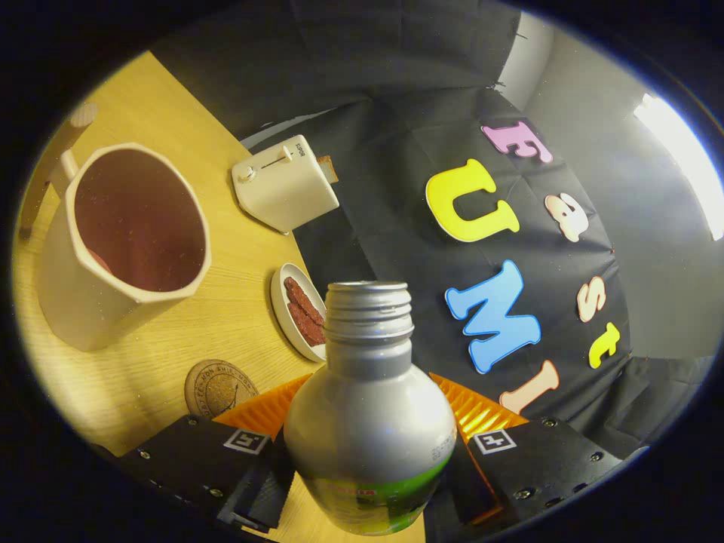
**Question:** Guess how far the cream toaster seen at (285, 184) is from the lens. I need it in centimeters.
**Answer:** 37.7 centimeters.

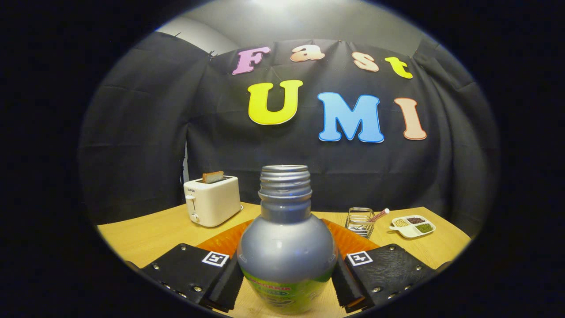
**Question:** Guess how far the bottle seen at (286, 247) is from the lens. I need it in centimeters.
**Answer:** 6.9 centimeters.

